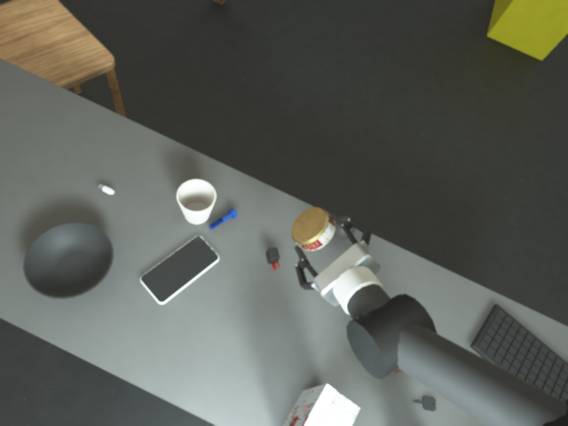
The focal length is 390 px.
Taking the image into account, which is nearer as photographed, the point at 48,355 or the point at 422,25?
the point at 48,355

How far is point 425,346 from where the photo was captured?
48.7 cm

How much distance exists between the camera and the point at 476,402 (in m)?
0.430

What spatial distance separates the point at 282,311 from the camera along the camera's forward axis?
0.824m

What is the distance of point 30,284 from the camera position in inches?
28.10

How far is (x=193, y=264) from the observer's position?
0.827m

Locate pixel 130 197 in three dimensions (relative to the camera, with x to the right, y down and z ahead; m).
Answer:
(-0.345, -0.035, 0.880)

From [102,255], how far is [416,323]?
61.3 cm

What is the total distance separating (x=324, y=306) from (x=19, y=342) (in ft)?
3.437

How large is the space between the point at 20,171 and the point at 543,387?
4.006 feet

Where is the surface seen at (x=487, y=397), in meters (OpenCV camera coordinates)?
(0.219, 0.198, 0.423)

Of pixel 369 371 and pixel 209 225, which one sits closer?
pixel 369 371

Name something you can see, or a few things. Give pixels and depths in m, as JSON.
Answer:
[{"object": "key", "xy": [427, 403], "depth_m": 0.787}, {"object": "bowl", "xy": [68, 260], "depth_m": 0.787}, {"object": "bolt", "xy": [224, 218], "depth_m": 0.880}, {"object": "cup", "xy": [196, 200], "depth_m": 0.894}]

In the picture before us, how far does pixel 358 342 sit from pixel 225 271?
377 millimetres

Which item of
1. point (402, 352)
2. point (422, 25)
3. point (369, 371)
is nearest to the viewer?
point (402, 352)

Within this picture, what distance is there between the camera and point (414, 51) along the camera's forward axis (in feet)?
7.667

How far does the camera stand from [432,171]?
6.312 feet

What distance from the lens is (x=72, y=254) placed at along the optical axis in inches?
31.28
